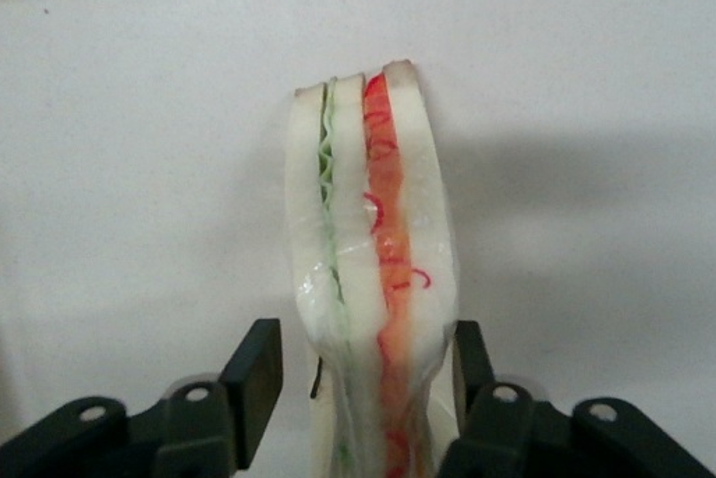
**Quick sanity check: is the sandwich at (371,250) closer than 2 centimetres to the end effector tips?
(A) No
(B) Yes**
(A)

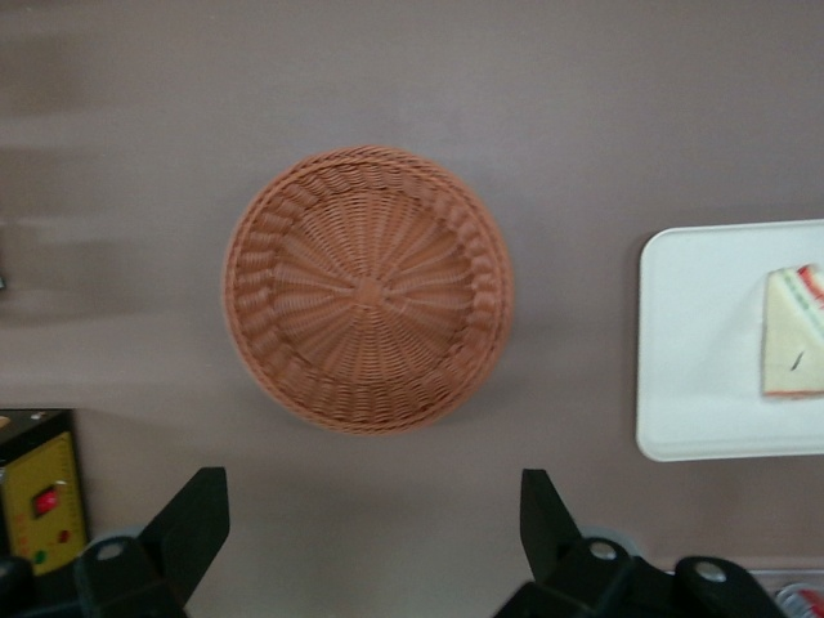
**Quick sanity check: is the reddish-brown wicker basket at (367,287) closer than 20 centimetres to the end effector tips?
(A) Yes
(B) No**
(B)

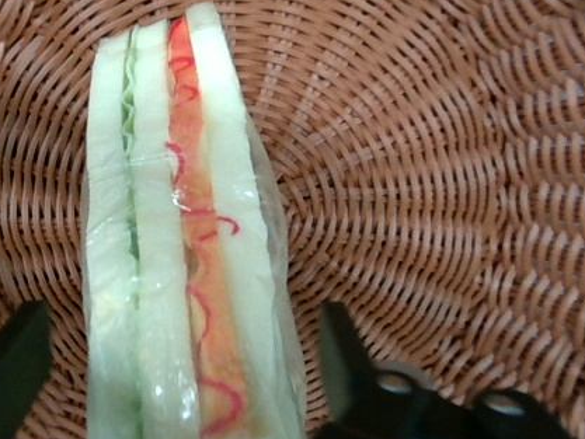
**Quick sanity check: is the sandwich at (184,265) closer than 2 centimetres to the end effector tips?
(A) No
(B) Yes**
(A)

